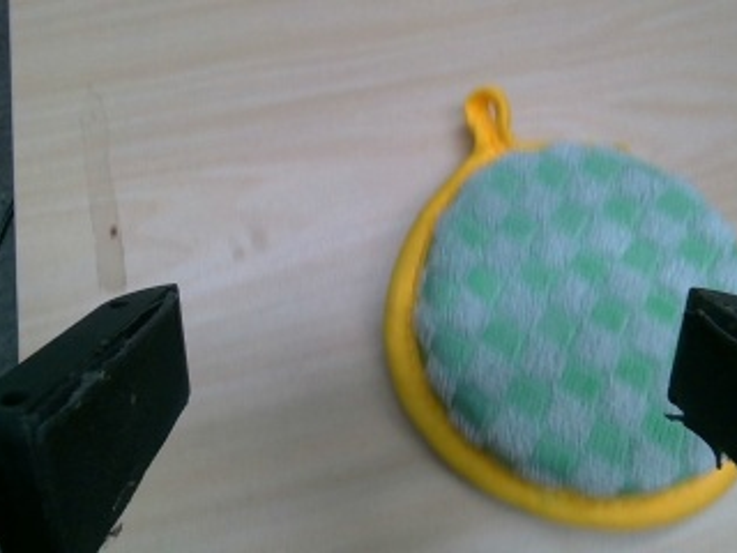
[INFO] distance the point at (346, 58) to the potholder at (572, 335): 147mm
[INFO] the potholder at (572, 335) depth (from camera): 142mm
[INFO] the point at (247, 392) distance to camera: 166mm
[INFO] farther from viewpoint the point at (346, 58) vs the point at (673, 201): the point at (346, 58)
